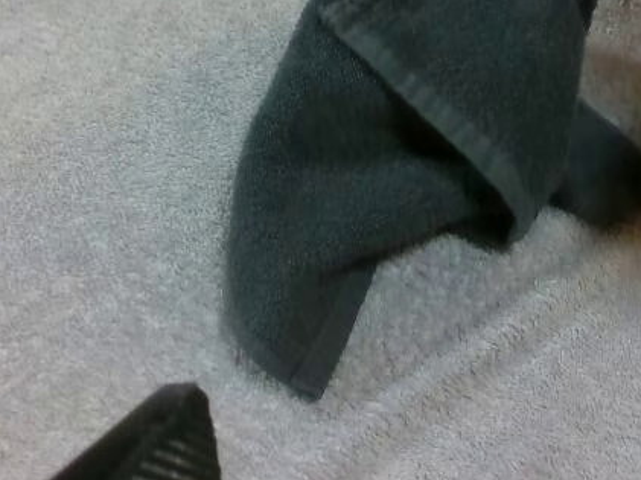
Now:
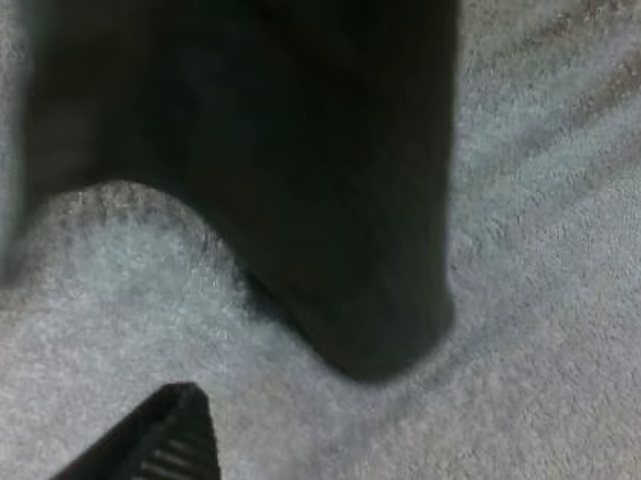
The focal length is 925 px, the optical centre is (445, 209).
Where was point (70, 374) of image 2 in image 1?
out of view
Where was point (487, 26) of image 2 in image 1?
hidden
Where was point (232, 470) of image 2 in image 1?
out of view
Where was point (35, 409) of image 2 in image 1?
out of view
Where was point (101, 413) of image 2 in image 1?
out of view
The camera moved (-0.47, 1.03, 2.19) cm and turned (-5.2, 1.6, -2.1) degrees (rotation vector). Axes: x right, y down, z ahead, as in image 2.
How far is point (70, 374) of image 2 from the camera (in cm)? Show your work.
Match in image 1: out of view, so can't triangulate
Depth ≈ 32.2 cm
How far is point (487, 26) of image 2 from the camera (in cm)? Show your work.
Match in image 1: hidden, so can't triangulate
Depth ≈ 40.8 cm
